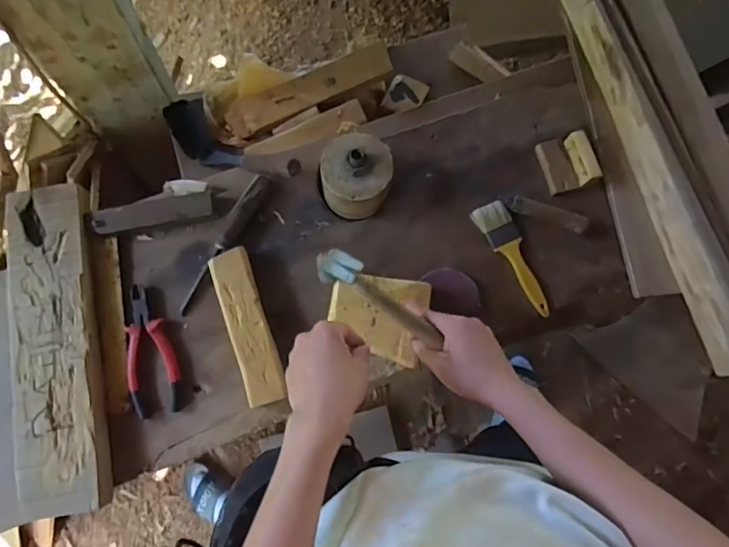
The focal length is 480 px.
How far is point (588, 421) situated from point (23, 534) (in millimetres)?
1698

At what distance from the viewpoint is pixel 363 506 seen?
41.7 cm

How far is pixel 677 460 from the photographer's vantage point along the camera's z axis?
1331mm

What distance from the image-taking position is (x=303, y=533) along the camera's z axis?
370 millimetres

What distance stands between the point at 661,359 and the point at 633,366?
0.074 m

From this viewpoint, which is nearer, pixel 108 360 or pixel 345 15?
pixel 108 360

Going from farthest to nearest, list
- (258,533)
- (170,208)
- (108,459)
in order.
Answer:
(170,208) → (108,459) → (258,533)

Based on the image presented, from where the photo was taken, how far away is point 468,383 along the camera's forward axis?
530mm

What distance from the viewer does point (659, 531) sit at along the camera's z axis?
0.395 m

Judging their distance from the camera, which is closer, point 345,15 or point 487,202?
point 487,202

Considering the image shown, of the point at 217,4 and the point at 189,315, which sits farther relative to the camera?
the point at 217,4

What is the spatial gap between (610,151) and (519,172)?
0.443ft

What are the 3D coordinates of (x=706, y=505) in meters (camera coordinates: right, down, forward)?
(0.909, 0.619, 1.352)

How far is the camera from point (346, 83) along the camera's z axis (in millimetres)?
823

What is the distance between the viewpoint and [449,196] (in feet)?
2.418

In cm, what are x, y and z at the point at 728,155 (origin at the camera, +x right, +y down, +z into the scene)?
(51.7, -16.8, 72.5)

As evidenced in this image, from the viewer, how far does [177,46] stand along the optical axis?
6.124 feet

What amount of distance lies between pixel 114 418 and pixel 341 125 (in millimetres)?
563

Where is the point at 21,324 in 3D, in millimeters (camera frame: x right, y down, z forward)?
(-478, 71, 646)

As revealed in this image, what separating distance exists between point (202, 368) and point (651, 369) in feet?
4.288

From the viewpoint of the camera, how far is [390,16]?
1.752m

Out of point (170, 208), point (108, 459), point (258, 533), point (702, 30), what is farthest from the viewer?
point (702, 30)

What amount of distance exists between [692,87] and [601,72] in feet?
0.433
